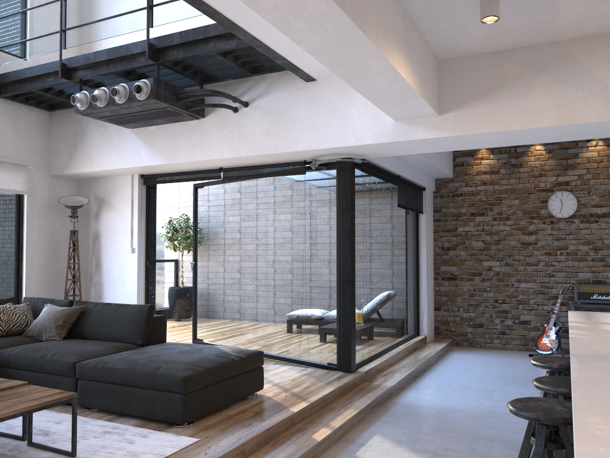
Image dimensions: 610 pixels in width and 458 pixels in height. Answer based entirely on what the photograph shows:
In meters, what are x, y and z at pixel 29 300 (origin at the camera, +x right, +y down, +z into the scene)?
(-2.72, 0.62, 5.22)

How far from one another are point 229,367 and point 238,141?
2.21 meters

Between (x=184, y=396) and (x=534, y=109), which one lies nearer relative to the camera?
(x=184, y=396)

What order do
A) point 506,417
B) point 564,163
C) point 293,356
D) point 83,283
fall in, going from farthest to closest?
point 564,163
point 83,283
point 293,356
point 506,417

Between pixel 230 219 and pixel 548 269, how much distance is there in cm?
427

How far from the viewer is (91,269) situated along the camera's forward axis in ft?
21.0

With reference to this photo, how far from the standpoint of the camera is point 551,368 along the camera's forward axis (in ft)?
10.9

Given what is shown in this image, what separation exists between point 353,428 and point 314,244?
77.1 inches

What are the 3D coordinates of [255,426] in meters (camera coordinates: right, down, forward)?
(-0.32, 1.24, 3.45)

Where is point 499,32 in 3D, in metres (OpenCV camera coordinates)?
(1.35, -1.42, 3.68)

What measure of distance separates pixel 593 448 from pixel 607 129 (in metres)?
3.46

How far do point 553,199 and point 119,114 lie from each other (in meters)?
5.50

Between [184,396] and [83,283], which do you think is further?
[83,283]

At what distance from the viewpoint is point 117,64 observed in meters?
4.83

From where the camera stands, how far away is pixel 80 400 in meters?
3.80

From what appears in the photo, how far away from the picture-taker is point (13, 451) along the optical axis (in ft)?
9.83

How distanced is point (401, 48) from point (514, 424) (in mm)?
2951

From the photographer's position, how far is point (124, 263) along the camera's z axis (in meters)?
6.16

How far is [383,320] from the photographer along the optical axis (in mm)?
6017

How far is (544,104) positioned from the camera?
152 inches

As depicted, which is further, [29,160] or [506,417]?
[29,160]

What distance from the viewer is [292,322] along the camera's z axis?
557cm

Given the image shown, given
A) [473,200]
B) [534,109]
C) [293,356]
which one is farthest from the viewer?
[473,200]
